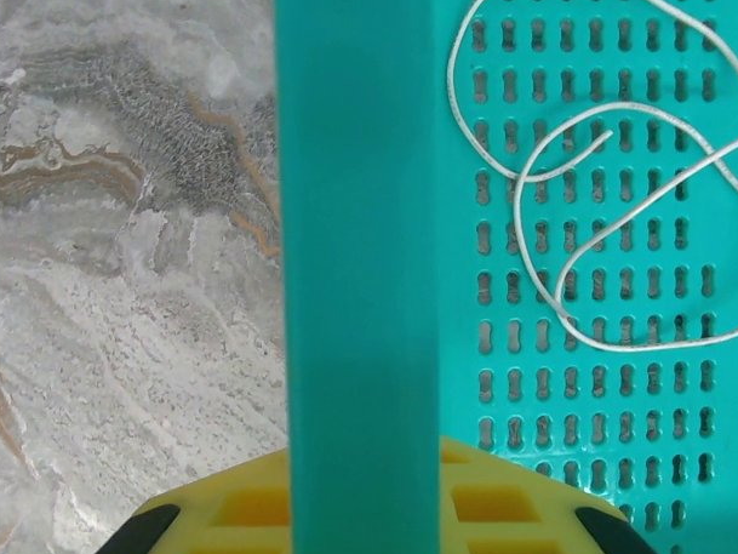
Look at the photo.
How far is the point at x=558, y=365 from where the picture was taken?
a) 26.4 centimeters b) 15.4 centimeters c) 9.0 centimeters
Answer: b)
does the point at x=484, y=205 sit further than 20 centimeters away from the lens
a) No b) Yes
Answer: a)
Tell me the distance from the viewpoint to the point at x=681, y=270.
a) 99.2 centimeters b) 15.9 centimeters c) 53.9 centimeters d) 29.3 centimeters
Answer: b)
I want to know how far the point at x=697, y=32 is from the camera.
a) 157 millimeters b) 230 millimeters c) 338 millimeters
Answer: a)
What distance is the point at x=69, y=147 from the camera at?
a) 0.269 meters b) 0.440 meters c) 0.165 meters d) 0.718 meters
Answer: c)
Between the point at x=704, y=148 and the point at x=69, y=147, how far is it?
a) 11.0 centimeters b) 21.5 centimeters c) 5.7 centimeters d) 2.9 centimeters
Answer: b)
